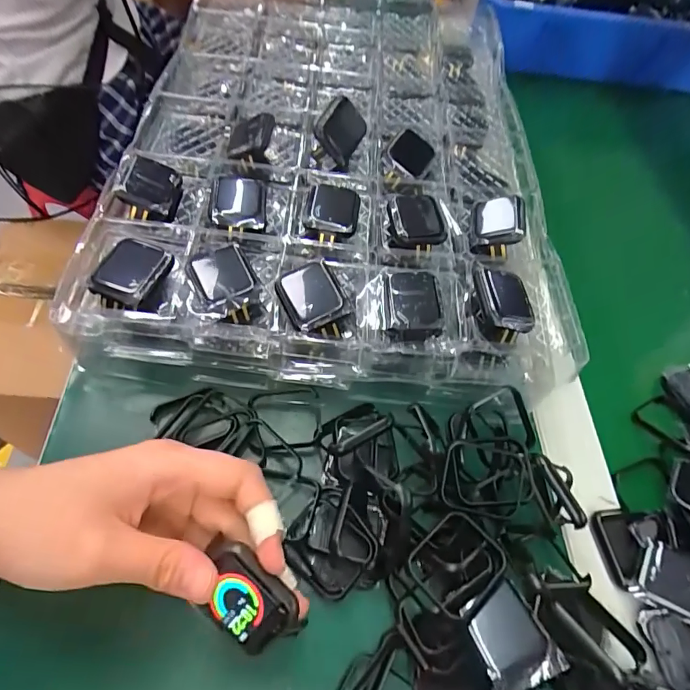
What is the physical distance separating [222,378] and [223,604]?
0.128 metres

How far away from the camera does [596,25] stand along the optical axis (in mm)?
504

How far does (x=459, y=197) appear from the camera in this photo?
341 mm

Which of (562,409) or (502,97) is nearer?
(562,409)

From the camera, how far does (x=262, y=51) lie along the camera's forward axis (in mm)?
457

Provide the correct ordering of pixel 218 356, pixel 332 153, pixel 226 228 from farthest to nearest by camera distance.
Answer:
pixel 332 153
pixel 226 228
pixel 218 356

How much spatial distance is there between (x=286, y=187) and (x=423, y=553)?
0.264m

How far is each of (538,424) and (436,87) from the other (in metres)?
0.307

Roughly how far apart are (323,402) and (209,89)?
297 millimetres

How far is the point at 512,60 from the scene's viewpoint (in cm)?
51.7

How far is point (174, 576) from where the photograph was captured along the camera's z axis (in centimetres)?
18.7

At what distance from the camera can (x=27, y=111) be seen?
65.2cm

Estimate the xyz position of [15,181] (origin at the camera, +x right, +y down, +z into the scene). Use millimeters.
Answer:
(-513, -255, 715)

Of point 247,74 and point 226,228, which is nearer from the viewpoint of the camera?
point 226,228

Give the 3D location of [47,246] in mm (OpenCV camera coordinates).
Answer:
(-478, -158, 738)

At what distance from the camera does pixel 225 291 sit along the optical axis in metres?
0.266

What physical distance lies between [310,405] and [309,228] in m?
0.117

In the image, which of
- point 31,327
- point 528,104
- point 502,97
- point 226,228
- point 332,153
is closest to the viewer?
point 226,228

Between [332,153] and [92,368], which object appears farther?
[332,153]

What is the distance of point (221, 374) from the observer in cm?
28.2

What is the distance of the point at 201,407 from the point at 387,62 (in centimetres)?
39.3

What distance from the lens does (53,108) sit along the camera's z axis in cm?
65.4

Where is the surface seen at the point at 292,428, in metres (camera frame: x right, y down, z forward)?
(-0.036, 0.057, 0.311)
